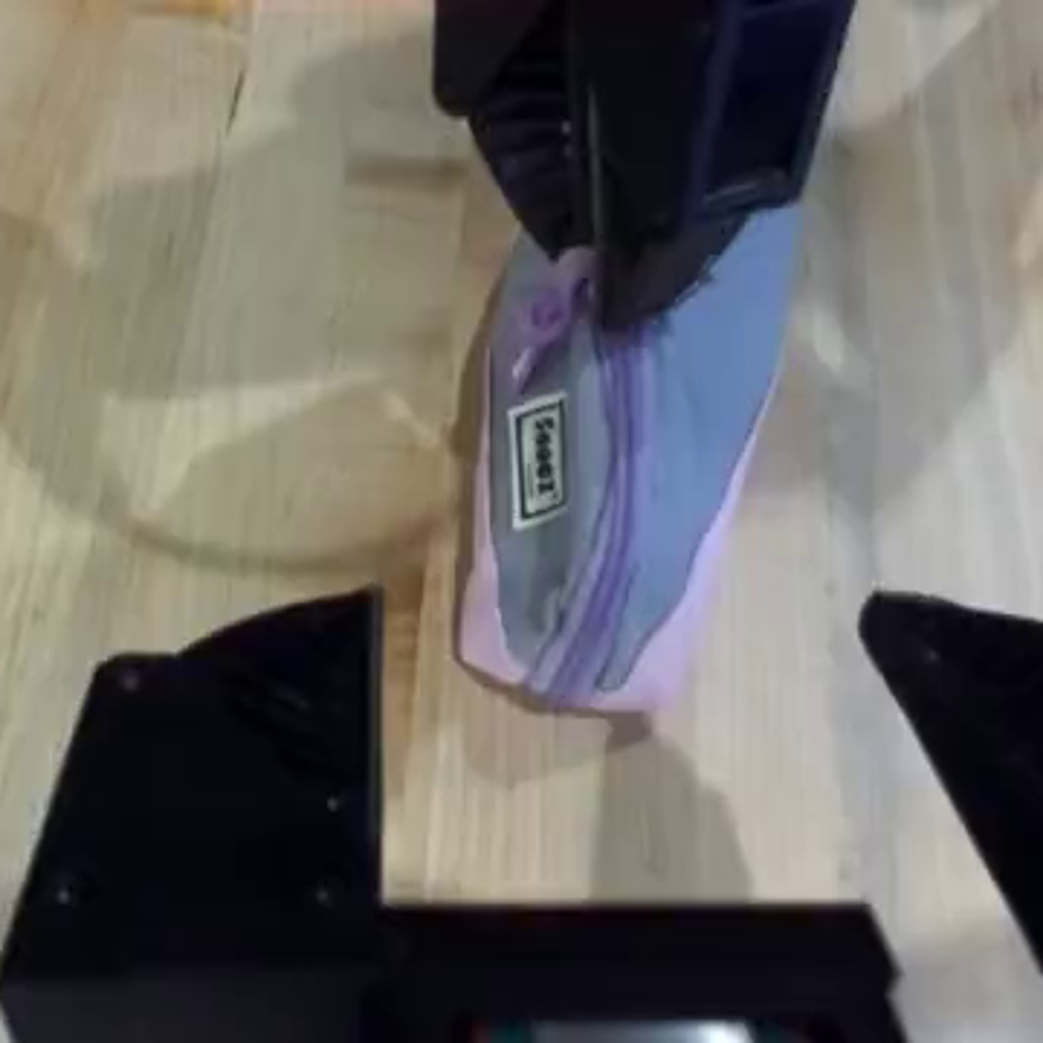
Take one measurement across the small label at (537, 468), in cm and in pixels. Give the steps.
True span ≈ 3.4 cm
Edges: (537, 398), (537, 522)
Span in the image = 522 - 398 = 124 px
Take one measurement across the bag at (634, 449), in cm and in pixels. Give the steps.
True span ≈ 7.4 cm
Edges: (481, 426), (745, 466)
Span in the image = sqrt((745 - 481)^2 + (466 - 426)^2) = 267 px
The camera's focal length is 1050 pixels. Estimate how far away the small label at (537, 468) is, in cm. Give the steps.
Distance from the camera = focal length * true span / span in the image = 1050 * 3.4 / 124 = 28.8 cm
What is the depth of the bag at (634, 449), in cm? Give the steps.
Distance from the camera = focal length * true span / span in the image = 1050 * 7.4 / 267 = 29.1 cm
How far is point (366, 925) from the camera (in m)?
0.100
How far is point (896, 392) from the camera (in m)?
0.392
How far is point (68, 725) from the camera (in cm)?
30.9
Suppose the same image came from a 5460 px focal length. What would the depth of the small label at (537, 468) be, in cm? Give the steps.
Distance from the camera = focal length * true span / span in the image = 5460 * 3.4 / 124 = 149.7 cm
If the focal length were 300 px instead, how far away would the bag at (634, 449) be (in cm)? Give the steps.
Distance from the camera = focal length * true span / span in the image = 300 * 7.4 / 267 = 8.3 cm
